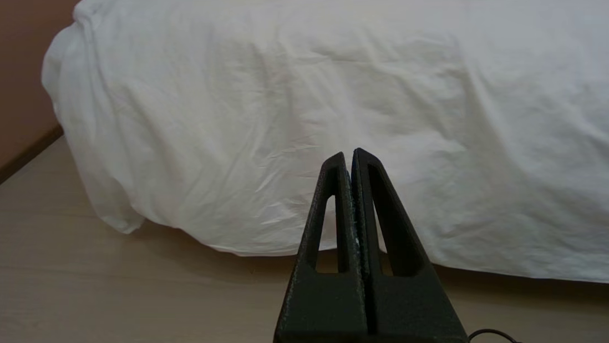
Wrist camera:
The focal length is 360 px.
Question: Which is at less depth: the spot at pixel (70, 173) or the spot at pixel (131, 101)?
Answer: The spot at pixel (131, 101)

Question: Which is at less depth: the spot at pixel (425, 4) or the spot at pixel (24, 185)?
Answer: The spot at pixel (425, 4)

Question: Which is at less depth: the spot at pixel (19, 95) or the spot at pixel (518, 164)?
Answer: The spot at pixel (518, 164)

Question: Does the spot at pixel (262, 248) fall at a range of less than 160 cm from the camera? Yes or no?
Answer: Yes

Question: Work out how far the spot at pixel (131, 101) is from the spot at pixel (24, 185). A rough figure will do.
Answer: About 91 cm

